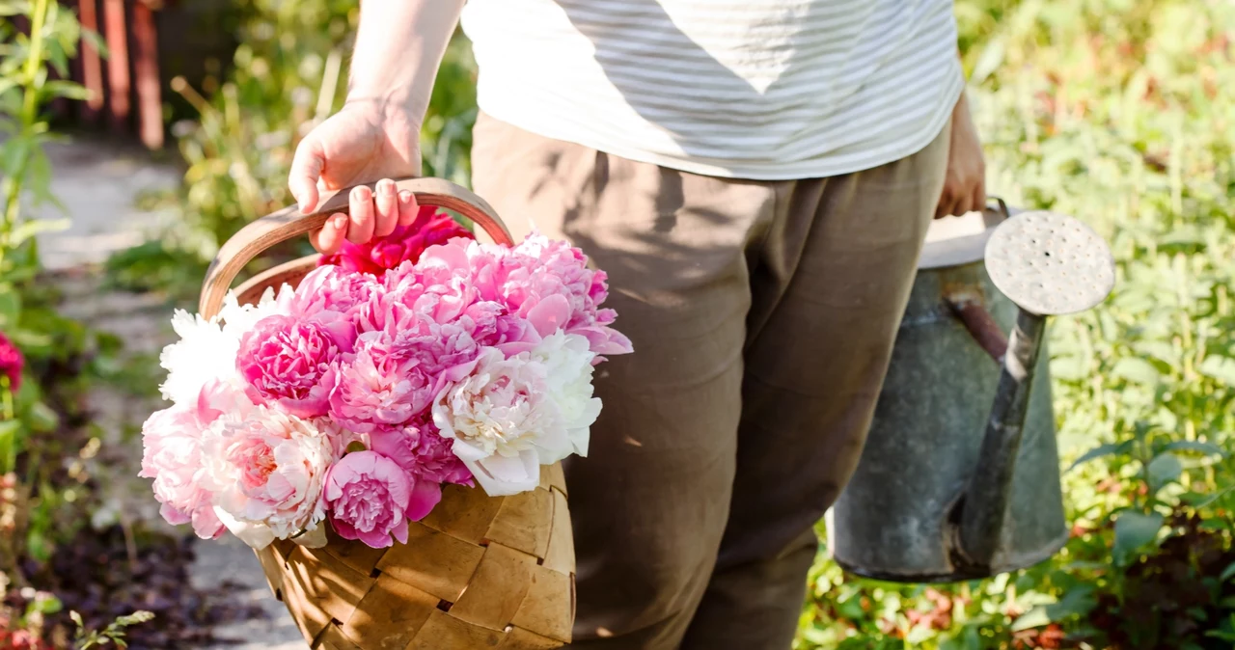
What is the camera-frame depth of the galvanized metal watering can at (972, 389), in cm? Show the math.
Edges: (1001, 199), (928, 582)
Actual size across the line of sight ~ 29.2 cm
Size in the image = sqrt((1001 - 928)**2 + (582 - 199)**2) = 390 px
Focal length ~ 2960 px
Distance from the camera = focal length * actual size / size in the image = 2960 * 29.2 / 390 = 221.6 cm
